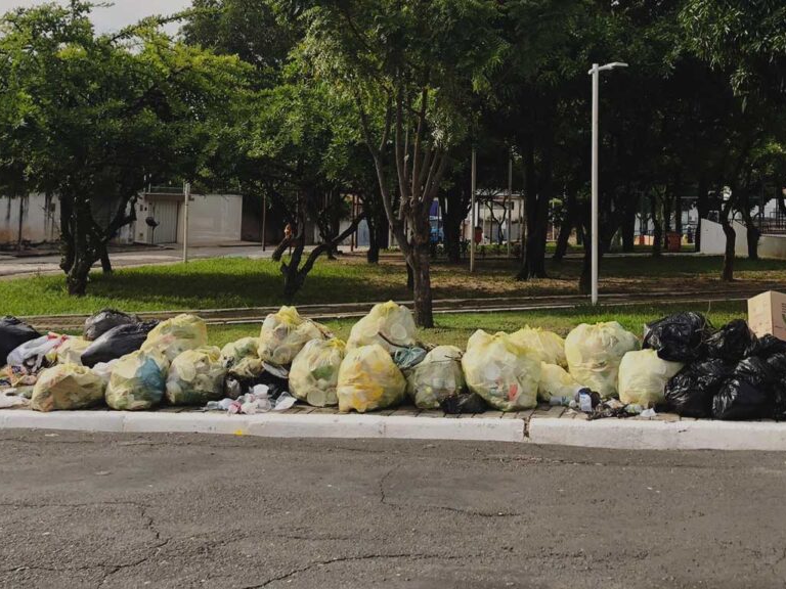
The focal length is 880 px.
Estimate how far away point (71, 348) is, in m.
7.754
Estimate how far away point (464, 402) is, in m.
6.527
